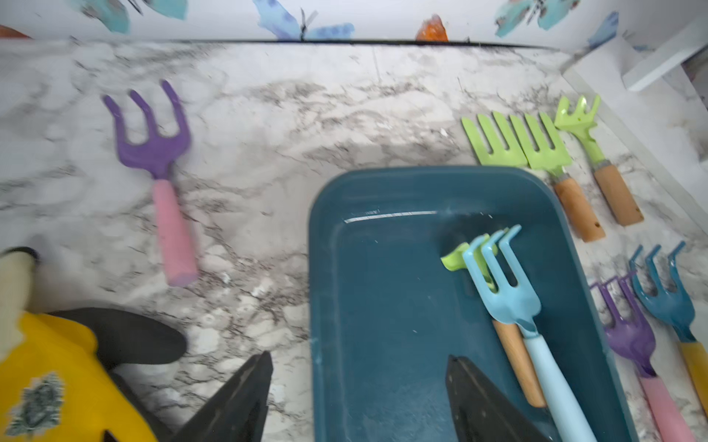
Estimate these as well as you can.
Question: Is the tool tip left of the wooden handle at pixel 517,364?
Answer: yes

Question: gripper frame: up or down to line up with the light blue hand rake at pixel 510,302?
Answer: down

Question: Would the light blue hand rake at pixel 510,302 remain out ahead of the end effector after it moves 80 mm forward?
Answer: yes

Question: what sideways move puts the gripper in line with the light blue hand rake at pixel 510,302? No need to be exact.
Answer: right 157 mm

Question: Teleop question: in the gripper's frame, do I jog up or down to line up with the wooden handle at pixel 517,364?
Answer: down

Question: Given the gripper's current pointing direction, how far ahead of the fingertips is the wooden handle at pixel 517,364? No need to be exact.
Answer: ~101 mm

